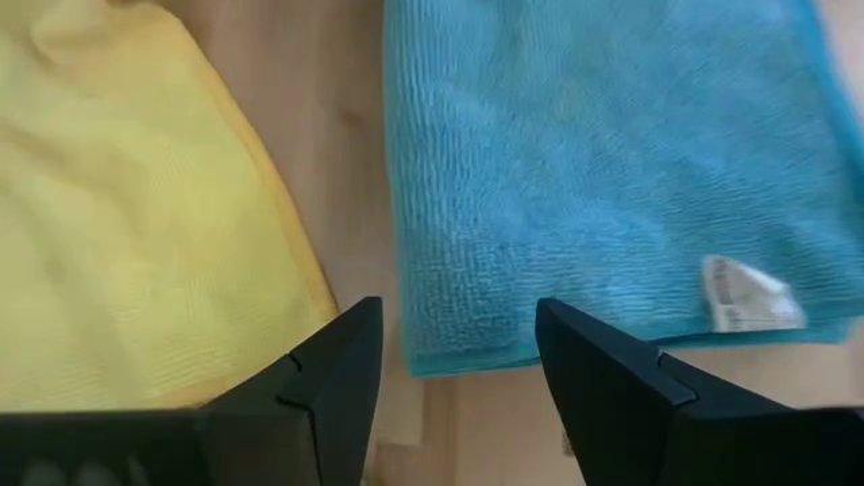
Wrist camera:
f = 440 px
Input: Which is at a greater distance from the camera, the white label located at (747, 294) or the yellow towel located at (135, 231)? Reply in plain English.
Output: Between the white label located at (747, 294) and the yellow towel located at (135, 231), the object deeper in the scene is the yellow towel.
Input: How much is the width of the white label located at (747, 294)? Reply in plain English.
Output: Measured across, the white label located at (747, 294) comes to 0.024 m.
